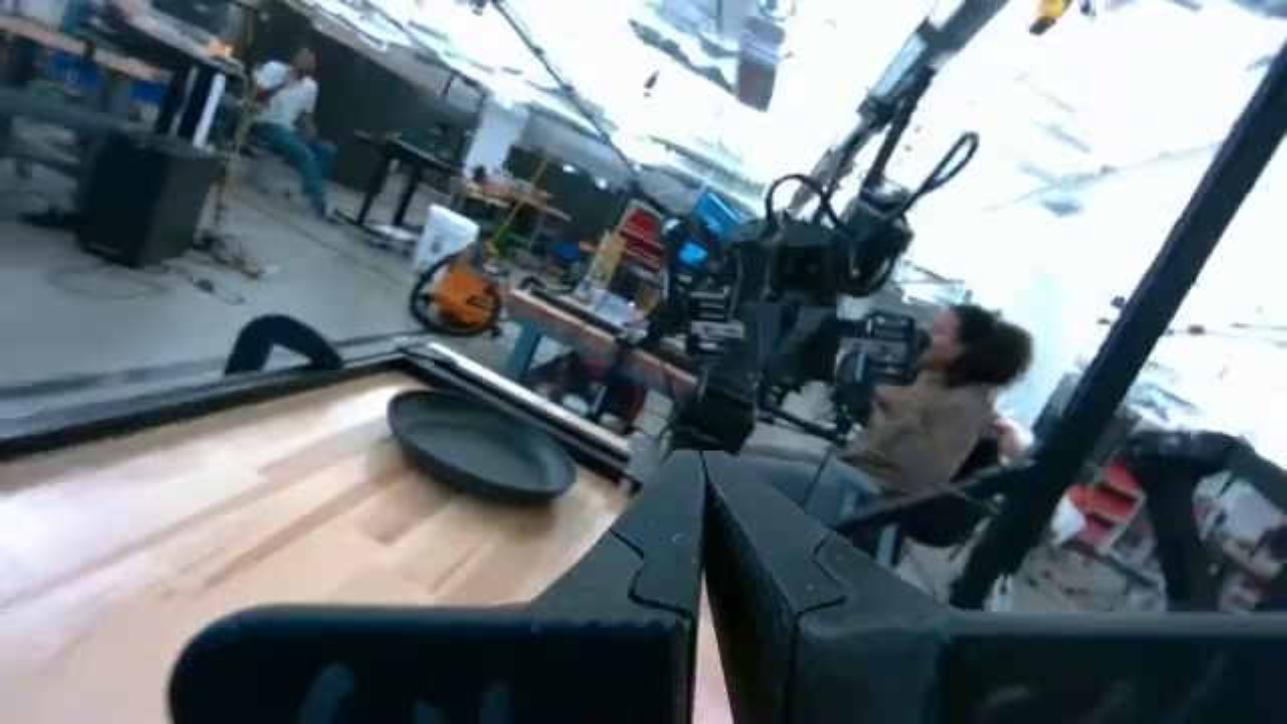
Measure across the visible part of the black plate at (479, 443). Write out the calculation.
Real span ≈ 19.0 cm
Edge pixels: (388, 409), (568, 490)
Span in pixels = √((568 − 388)² + (490 − 409)²) = 197 px
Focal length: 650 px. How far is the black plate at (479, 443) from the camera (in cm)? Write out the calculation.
Distance from the camera = focal length × real span / span in pixels = 650 × 19.0 / 197 = 62.7 cm
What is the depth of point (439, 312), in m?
3.65
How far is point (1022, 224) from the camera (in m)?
4.40
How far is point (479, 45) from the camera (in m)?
4.66
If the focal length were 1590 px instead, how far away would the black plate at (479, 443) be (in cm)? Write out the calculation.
Distance from the camera = focal length × real span / span in pixels = 1590 × 19.0 / 197 = 153.4 cm
